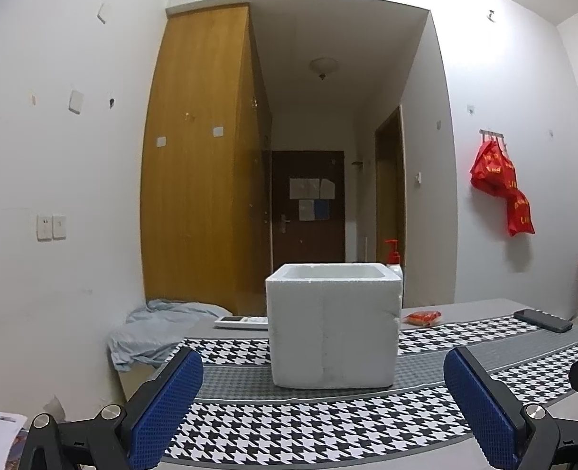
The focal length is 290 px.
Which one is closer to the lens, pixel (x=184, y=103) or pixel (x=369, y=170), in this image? Going with pixel (x=184, y=103).
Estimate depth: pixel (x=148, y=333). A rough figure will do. It's roughly 4 feet from the lens.
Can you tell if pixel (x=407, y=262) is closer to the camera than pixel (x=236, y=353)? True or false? false
